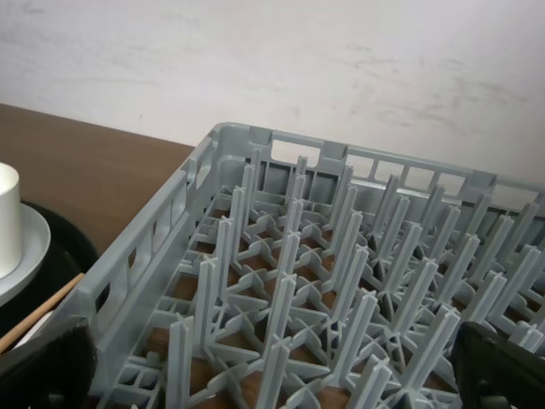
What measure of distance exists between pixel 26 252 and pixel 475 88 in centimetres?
57.9

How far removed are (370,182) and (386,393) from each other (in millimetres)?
276

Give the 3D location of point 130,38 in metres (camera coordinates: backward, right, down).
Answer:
(-0.581, -0.227, -0.265)

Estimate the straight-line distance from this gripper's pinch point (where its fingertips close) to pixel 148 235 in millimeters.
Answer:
193

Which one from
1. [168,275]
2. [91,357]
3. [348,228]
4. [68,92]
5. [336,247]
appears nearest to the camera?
[91,357]

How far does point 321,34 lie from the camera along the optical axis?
1.726 feet

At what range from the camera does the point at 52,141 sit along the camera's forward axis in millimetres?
574

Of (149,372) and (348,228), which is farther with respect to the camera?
(348,228)

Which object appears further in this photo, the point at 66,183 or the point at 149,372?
the point at 66,183

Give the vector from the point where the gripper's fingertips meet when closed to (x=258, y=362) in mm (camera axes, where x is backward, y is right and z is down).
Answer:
(-172, -9, 80)

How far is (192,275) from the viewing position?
0.347 metres

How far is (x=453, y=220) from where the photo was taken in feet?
1.302

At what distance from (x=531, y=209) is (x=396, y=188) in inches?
5.96

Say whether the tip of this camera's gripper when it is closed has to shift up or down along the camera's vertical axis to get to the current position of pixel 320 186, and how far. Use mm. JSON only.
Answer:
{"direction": "up", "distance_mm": 58}

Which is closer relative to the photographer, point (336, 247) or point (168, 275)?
point (168, 275)

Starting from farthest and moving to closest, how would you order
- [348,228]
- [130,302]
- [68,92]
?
[68,92]
[348,228]
[130,302]

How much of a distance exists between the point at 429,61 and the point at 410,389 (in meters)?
0.434

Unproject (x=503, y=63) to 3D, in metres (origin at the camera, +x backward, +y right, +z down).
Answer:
(-0.500, 0.315, -0.193)

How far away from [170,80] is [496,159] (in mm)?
526

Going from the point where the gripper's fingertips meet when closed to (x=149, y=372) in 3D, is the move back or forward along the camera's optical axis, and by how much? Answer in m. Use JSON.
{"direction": "forward", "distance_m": 0.150}

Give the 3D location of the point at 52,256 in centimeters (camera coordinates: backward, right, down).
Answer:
(-34.3, -20.7, 4.9)

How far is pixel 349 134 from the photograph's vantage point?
1.914 ft

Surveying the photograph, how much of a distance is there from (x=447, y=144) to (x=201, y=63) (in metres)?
0.402

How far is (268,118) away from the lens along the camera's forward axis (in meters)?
0.597

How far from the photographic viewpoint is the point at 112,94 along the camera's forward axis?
630 millimetres

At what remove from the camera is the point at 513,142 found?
1.782 feet

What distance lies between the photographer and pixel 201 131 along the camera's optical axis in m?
0.629
